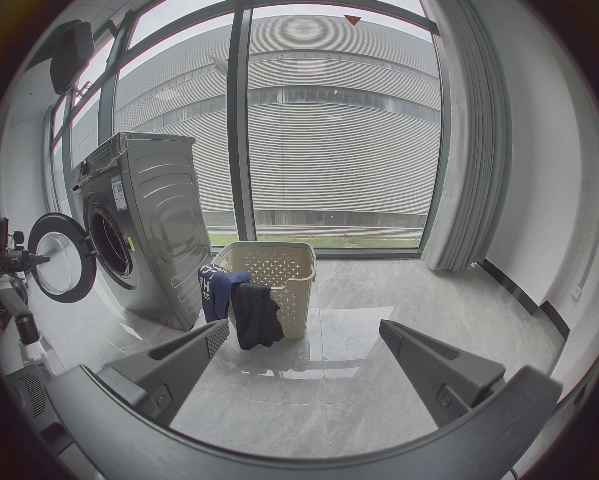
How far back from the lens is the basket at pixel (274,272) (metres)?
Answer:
0.761 metres
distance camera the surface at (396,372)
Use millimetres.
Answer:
462 millimetres
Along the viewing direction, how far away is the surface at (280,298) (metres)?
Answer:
0.518 metres
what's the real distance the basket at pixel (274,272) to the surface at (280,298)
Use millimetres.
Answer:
251 millimetres
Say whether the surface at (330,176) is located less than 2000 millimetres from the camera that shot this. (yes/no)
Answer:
yes
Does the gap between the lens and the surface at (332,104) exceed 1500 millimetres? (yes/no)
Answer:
no
